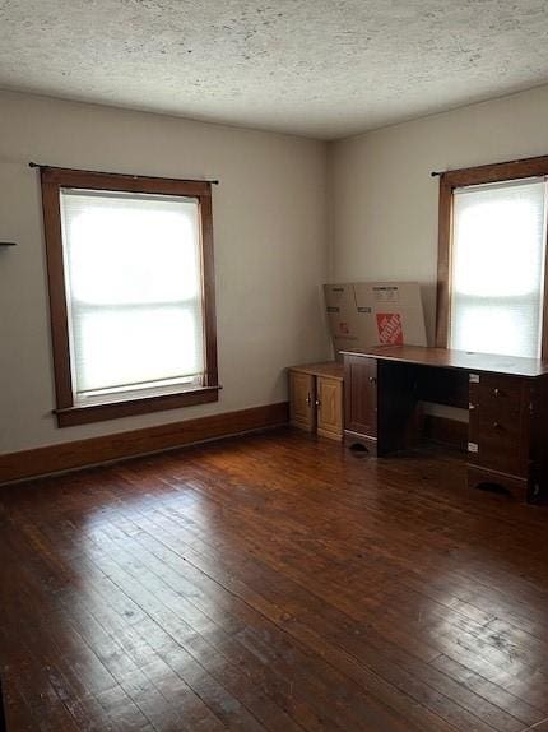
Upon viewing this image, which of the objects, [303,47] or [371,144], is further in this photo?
[371,144]

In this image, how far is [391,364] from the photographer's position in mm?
4710

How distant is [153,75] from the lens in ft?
12.5

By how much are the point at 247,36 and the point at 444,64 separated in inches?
49.9

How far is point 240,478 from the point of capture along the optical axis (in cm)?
429

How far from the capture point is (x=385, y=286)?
5.18 metres

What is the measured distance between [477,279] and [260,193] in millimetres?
2054

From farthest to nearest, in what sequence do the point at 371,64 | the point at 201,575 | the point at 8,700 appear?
the point at 371,64 > the point at 201,575 > the point at 8,700

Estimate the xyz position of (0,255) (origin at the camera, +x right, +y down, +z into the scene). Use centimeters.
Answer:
(-185, -75, 412)

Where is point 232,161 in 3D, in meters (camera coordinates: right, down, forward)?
(-0.35, -1.76, 5.20)

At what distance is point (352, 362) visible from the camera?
4.88 meters

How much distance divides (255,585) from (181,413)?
2.48m

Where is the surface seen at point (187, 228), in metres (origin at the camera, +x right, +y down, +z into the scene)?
(-0.71, -1.13, 4.99)

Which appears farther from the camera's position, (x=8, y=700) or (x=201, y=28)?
(x=201, y=28)

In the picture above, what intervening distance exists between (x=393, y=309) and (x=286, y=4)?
2.85m

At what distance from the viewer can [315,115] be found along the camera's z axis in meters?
4.86

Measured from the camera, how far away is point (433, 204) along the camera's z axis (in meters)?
4.92

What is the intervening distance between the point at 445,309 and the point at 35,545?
3.44m

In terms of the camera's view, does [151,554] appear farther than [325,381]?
No

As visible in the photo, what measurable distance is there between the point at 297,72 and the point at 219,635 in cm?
323

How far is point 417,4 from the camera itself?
9.26ft

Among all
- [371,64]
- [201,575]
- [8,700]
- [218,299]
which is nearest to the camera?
[8,700]

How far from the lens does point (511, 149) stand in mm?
4315
